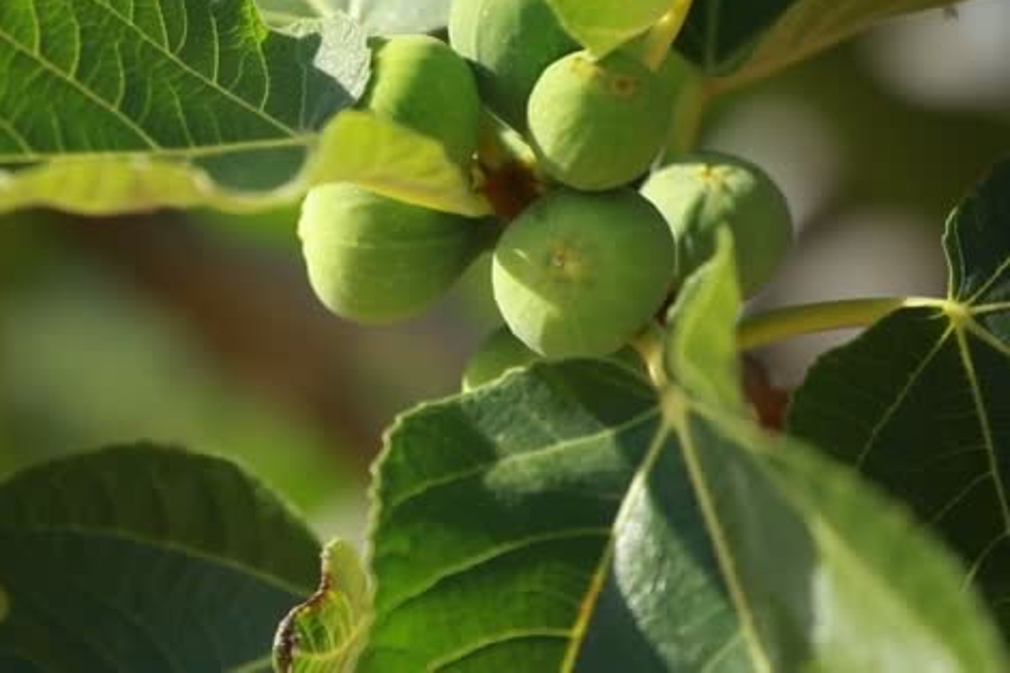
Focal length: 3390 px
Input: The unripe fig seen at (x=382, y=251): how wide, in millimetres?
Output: About 33 mm
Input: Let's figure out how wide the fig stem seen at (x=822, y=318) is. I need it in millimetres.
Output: About 5 mm
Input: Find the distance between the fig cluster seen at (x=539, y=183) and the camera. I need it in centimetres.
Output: About 65.2 cm
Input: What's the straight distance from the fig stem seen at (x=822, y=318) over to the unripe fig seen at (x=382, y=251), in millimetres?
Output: About 88 mm
